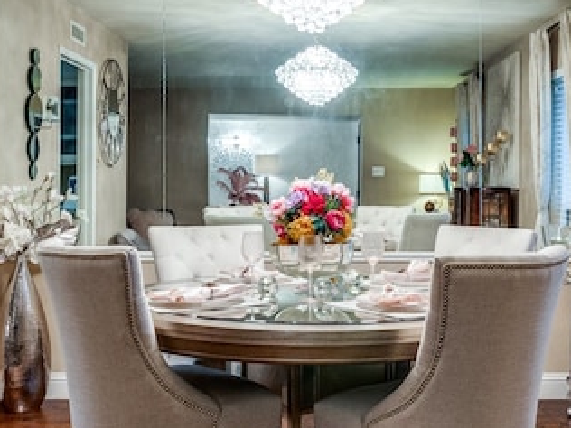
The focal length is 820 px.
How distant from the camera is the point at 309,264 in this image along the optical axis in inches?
106

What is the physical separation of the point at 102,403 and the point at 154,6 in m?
2.82

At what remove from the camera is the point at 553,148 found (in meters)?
4.76

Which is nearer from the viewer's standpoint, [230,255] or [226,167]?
[230,255]

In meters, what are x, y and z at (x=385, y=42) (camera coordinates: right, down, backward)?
(0.59, -1.00, -4.73)

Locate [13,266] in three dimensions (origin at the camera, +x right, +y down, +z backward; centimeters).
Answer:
(-154, 30, -474)

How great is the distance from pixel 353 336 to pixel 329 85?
259 centimetres

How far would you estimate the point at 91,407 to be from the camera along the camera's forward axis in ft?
8.24

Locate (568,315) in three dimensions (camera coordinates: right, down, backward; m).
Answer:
(1.60, 0.57, -4.57)

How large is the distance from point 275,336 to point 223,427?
1.26 ft

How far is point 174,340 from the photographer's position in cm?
249

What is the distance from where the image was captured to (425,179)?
474 centimetres

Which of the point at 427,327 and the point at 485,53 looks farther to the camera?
the point at 485,53

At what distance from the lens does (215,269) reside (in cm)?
389

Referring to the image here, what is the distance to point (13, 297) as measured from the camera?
4.31 m

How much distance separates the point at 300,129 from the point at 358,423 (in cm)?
255

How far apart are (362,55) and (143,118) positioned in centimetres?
131

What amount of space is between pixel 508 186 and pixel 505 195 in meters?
0.06

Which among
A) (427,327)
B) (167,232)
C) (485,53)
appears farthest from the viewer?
(485,53)

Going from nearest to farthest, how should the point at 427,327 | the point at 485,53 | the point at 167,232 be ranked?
1. the point at 427,327
2. the point at 167,232
3. the point at 485,53

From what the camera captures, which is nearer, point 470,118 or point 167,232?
point 167,232

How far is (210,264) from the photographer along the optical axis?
3.88 m

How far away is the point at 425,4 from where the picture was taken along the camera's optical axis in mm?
4627
